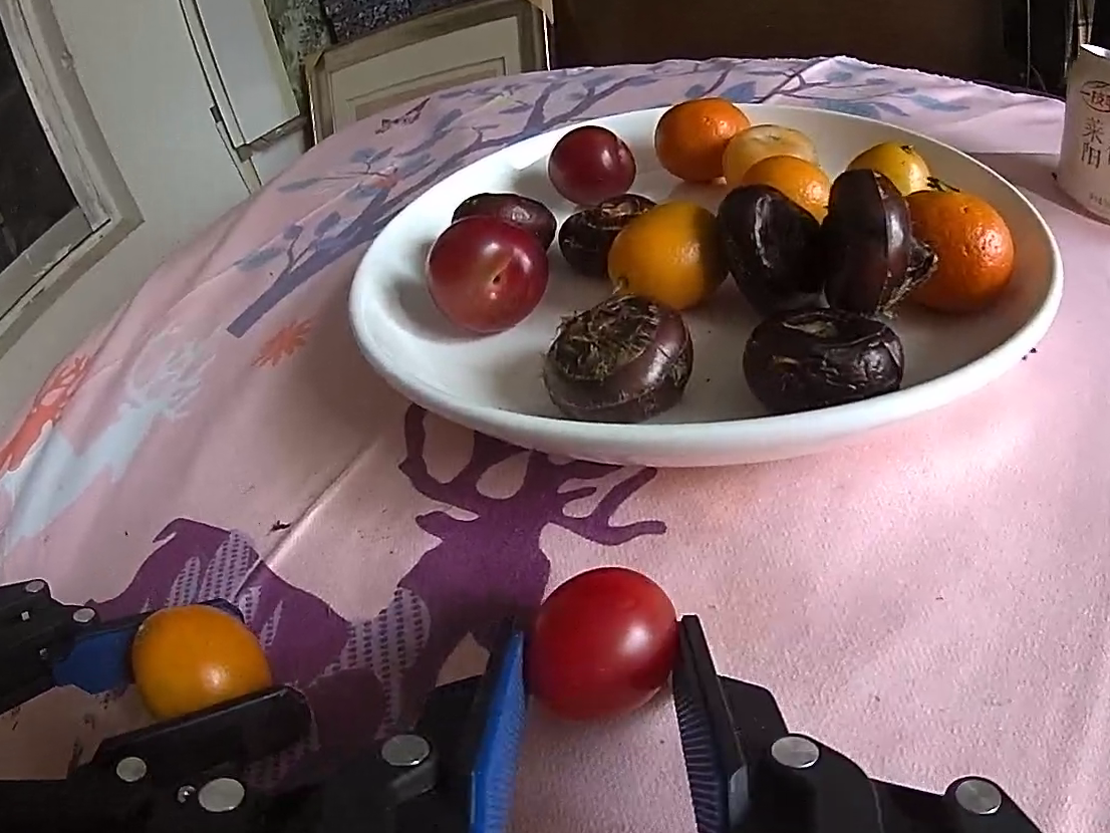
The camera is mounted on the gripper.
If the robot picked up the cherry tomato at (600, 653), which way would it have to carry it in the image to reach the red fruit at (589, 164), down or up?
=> Up
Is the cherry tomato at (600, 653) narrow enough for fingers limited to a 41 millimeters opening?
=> Yes
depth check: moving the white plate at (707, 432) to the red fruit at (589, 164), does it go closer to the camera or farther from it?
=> Farther
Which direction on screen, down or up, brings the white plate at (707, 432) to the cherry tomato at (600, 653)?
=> Down
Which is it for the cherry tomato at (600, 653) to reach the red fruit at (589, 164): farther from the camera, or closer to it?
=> Farther
